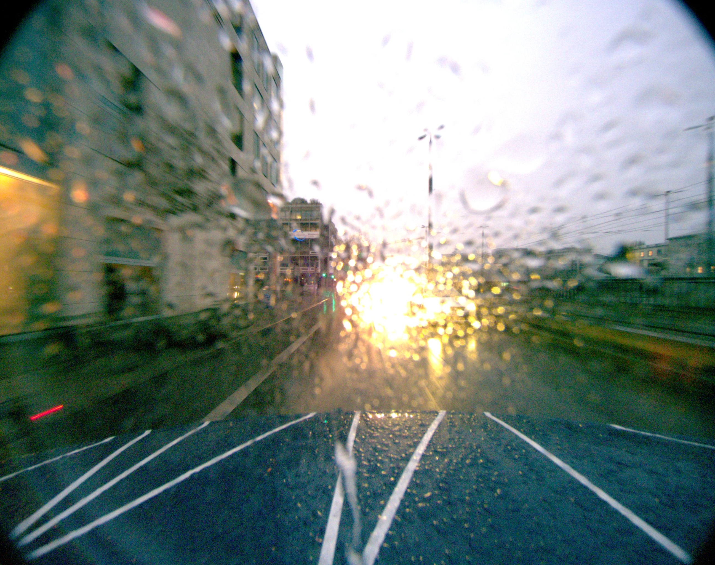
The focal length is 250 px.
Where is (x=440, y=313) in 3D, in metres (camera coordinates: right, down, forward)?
(3.08, 1.05, 9.48)

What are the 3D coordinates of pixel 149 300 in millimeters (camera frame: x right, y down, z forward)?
(-8245, 584, 9904)

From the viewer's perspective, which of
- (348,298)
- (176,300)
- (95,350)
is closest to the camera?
(95,350)

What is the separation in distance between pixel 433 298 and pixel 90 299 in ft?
36.2

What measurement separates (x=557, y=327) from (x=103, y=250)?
13382 mm

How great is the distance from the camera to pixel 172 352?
599 centimetres

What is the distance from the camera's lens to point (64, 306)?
6.80 meters

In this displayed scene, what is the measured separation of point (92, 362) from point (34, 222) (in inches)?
214

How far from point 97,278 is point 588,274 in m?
76.1

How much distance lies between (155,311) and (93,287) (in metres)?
2.70

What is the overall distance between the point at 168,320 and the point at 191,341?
4.37 metres

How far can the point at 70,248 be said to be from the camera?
22.7 feet

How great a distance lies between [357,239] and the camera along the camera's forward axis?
72.3 metres

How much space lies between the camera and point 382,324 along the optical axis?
32.9 feet

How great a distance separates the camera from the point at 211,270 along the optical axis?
1329 centimetres

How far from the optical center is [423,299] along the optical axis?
1025cm

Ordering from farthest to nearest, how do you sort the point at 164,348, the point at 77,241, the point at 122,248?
the point at 122,248
the point at 77,241
the point at 164,348

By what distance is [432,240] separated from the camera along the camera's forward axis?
22.1m

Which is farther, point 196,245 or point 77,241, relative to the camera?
point 196,245

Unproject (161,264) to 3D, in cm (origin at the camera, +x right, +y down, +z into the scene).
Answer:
(-790, -83, 1005)

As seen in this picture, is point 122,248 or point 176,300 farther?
point 176,300

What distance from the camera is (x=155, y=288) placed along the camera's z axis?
398 inches

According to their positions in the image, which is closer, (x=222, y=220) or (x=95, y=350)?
(x=95, y=350)
